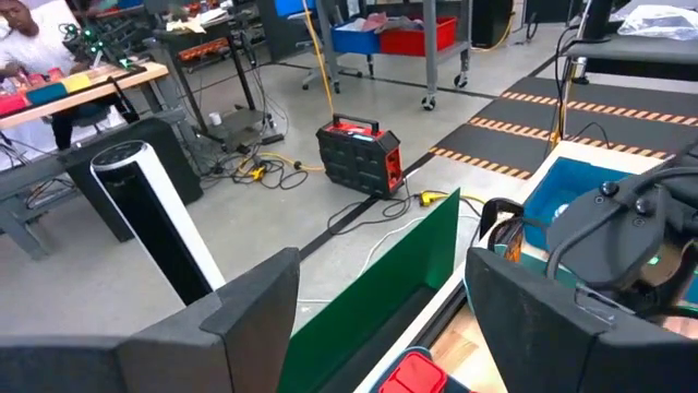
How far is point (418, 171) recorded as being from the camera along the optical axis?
2.36m

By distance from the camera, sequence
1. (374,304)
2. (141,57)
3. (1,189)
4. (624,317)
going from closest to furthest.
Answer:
(624,317) → (374,304) → (1,189) → (141,57)

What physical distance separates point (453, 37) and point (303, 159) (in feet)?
5.77

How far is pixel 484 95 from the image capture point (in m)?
3.17

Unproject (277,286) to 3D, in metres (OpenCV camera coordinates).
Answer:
(-0.018, 0.021, 0.084)

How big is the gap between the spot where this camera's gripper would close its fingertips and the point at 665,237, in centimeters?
22.3

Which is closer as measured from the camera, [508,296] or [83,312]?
[508,296]

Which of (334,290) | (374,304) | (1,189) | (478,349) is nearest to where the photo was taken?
(478,349)

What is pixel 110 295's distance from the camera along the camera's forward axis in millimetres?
1923

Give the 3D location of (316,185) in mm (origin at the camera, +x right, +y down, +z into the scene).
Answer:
(-244, -103, 2450)

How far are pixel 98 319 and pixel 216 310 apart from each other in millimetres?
2217

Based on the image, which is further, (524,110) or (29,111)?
(524,110)

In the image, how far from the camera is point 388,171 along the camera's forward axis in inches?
80.23

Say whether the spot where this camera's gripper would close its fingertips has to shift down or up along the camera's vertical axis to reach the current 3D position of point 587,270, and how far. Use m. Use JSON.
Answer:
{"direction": "down", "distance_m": 0.026}

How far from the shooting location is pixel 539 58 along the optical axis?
12.183ft

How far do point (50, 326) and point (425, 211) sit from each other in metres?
2.08

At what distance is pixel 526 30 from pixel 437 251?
4.72 m

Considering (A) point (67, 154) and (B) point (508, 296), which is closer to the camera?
(B) point (508, 296)

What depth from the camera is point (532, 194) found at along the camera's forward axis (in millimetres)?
599

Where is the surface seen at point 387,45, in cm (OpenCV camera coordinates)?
(33.0, -142.9, 326.0)

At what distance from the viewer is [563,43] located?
3.324ft

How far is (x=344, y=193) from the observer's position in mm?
2308

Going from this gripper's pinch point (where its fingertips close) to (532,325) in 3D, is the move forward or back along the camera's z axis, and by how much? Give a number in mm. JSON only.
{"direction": "back", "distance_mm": 36}

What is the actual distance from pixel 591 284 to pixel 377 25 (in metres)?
3.55

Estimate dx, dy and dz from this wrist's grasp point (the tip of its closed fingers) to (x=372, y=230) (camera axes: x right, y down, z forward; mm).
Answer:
(103, 153, 1865)

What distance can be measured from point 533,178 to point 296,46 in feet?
16.62

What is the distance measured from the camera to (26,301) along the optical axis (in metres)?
1.99
